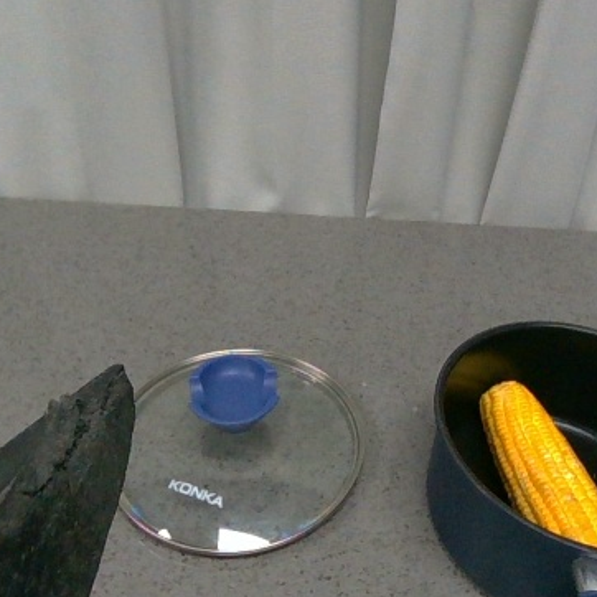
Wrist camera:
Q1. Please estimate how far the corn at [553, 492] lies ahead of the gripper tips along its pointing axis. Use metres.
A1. about 0.170m

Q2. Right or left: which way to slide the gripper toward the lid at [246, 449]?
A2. left

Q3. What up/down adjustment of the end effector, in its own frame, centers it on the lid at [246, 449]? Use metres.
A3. down: 0.258m

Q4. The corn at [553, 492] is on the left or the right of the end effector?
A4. right

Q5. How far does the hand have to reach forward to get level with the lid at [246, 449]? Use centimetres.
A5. about 24.5cm

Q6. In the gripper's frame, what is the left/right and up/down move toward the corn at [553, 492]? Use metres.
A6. right: 0.105m and down: 0.216m

